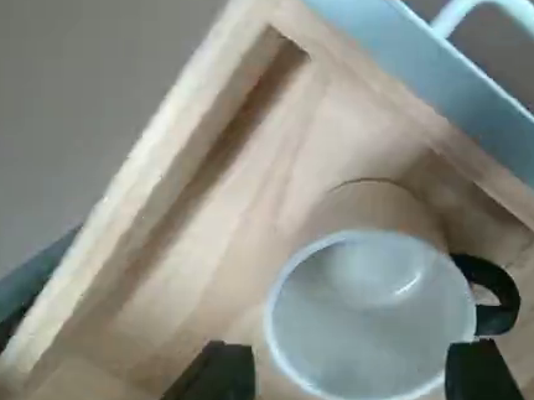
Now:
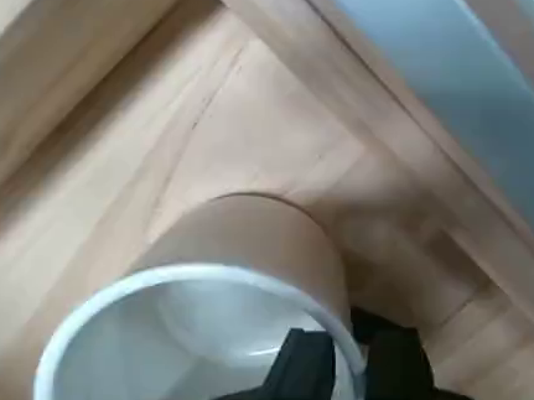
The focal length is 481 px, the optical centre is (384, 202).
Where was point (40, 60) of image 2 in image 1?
[214, 119]
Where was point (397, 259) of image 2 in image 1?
[464, 221]
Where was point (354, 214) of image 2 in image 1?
[427, 190]
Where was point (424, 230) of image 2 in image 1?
[483, 196]
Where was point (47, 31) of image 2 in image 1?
[221, 103]
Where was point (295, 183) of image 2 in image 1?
[379, 172]
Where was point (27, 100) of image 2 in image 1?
[203, 144]
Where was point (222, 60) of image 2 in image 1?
[315, 89]
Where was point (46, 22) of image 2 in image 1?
[222, 99]
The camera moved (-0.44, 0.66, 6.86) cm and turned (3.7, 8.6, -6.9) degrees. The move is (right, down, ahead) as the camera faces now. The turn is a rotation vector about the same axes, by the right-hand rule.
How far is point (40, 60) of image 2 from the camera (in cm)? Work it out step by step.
In image 1: (214, 119)
Lens distortion: small
Without the rotation = (214, 119) rotated by (-3.7, -8.6, 6.9) degrees = (140, 121)
Parallax in x = 140 - 40 = 100 px
Pixels from centre = 140 - 384 = -244 px
Depth = (focal length × move right - pixels from centre × move ahead) / parallax = (481 × (-0.44) - (-244) × 6.86) / 100 = (-211.64 - (-1673.84)) / 100 = 1462.2 / 100 = 14.6 cm
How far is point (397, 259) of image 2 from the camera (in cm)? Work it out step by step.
In image 1: (464, 221)
Lens distortion: small
Without the rotation = (464, 221) rotated by (-3.7, -8.6, 6.9) degrees = (387, 257)
Parallax in x = 387 - 397 = -10 px
Pixels from centre = 387 - 384 = 3 px
Depth = (focal length × move right - pixels from centre × move ahead) / parallax = (481 × (-0.44) - 3 × 6.86) / (-10) = (-211.64 - 20.58) / (-10) = -232.22 / (-10) = 23.2 cm
